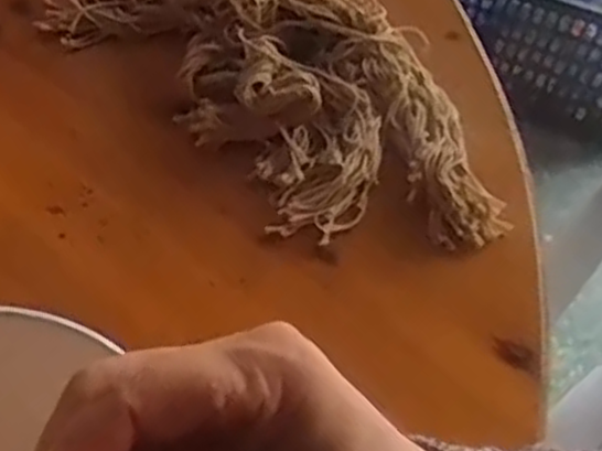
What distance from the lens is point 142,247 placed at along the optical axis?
1.599 ft

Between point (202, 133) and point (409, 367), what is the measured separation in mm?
195

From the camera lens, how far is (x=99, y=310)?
46.2cm

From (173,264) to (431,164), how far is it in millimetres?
168

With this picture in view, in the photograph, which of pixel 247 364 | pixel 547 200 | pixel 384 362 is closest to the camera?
pixel 247 364

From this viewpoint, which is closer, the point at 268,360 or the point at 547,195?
the point at 268,360

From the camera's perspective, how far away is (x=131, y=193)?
0.51 meters

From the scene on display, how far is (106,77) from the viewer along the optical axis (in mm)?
560

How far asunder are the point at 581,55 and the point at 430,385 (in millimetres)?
1186

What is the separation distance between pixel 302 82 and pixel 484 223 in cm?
14.2

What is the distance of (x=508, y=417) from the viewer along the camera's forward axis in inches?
17.68

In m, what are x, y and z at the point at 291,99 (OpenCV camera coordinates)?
(-0.006, -0.079, 0.523)

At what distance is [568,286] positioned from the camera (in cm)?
81.6

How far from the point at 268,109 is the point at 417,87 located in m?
0.10

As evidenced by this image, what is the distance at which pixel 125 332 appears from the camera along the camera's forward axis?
0.46 metres

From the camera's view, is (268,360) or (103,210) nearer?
(268,360)

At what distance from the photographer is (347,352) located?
468 mm

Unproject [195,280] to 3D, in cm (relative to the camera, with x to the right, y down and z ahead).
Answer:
(-6.0, 3.2, 47.8)

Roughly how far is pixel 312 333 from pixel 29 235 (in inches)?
6.88

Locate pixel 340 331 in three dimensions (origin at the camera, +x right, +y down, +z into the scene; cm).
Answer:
(2.2, 5.9, 47.3)

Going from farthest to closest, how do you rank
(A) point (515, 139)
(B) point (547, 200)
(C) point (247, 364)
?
(B) point (547, 200) → (A) point (515, 139) → (C) point (247, 364)

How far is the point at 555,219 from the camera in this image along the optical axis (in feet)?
5.10

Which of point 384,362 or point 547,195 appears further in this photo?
point 547,195
